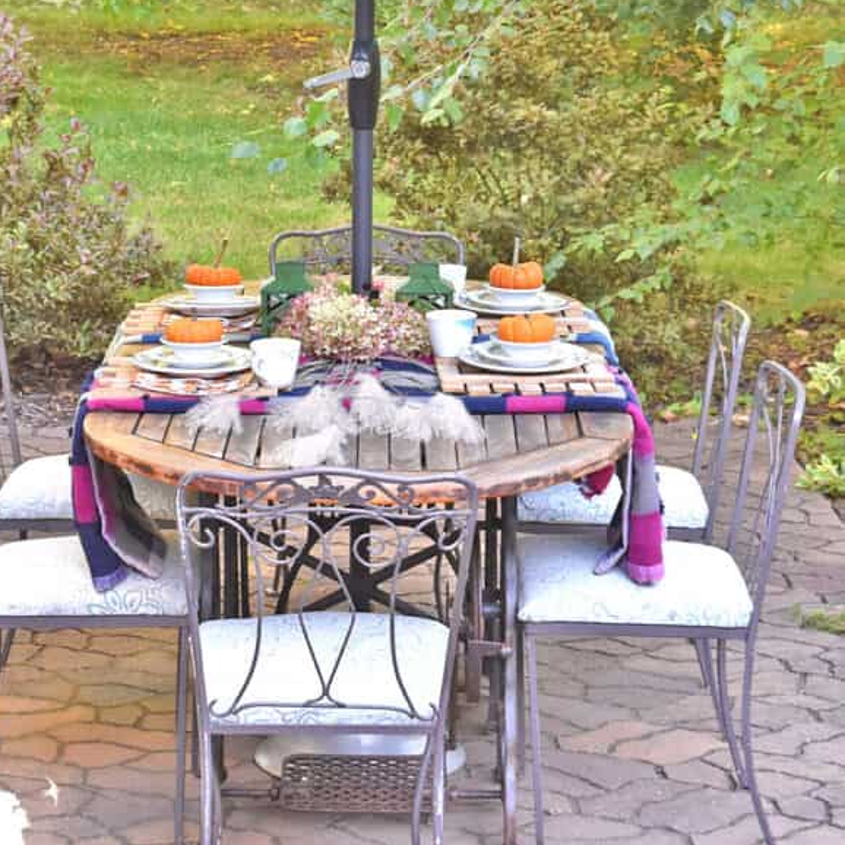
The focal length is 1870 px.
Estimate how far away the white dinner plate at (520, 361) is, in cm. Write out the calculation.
Edge pixels: (461, 357), (587, 360)
True span ≈ 25.2 cm
Apparent span = √((587 − 461)² + (360 − 357)²) = 126 px
Depth = focal length × true span / apparent span = 1870 × 25.2 / 126 = 374.0 cm
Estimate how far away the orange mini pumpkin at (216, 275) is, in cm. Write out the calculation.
Edge pixels: (184, 275), (241, 278)
True span ≈ 12.9 cm
Apparent span = √((241 − 184)² + (278 − 275)²) = 57 px
Depth = focal length × true span / apparent span = 1870 × 12.9 / 57 = 423.2 cm
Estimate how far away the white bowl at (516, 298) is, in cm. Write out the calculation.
Edge pixels: (483, 300), (548, 301)
True span ≈ 14.7 cm
Apparent span = √((548 − 483)² + (301 − 300)²) = 65 px
Depth = focal length × true span / apparent span = 1870 × 14.7 / 65 = 422.9 cm
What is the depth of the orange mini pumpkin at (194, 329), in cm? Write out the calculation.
Edge pixels: (163, 330), (225, 332)
True span ≈ 12.1 cm
Apparent span = √((225 − 163)² + (332 − 330)²) = 62 px
Depth = focal length × true span / apparent span = 1870 × 12.1 / 62 = 365.0 cm
